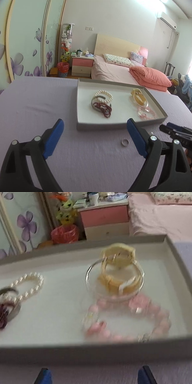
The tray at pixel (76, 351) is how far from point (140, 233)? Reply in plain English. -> The 3D distance between point (140, 233) and the tray at pixel (76, 351) comes to 1.133 m.
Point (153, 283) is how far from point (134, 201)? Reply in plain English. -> The 3D distance between point (134, 201) and point (153, 283) comes to 1.674 m.
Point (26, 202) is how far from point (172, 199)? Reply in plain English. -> The 3D distance between point (172, 199) and point (26, 202) comes to 1.282 m.
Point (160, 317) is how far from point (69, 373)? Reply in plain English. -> The 3D distance between point (69, 373) and point (160, 317) comes to 0.108 m.
